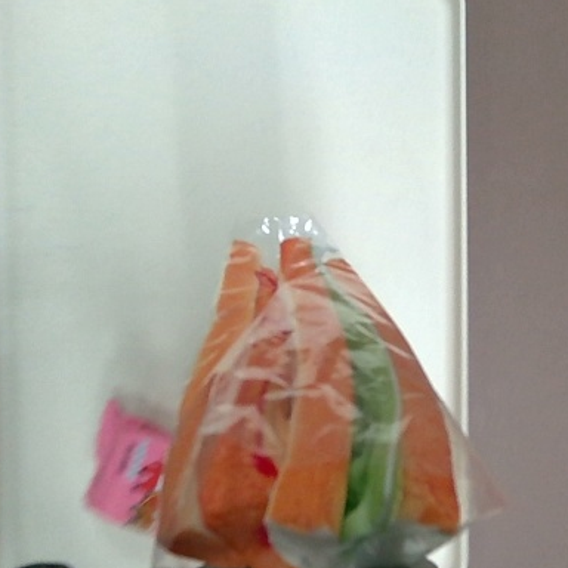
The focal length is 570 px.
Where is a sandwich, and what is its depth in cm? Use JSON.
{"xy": [305, 419], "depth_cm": 10.3}
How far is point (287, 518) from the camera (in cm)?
9.3
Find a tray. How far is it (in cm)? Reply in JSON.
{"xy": [83, 154], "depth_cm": 31.1}
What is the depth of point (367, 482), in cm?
9.7
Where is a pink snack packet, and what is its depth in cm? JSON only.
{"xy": [124, 460], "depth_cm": 28.3}
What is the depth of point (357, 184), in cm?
32.5
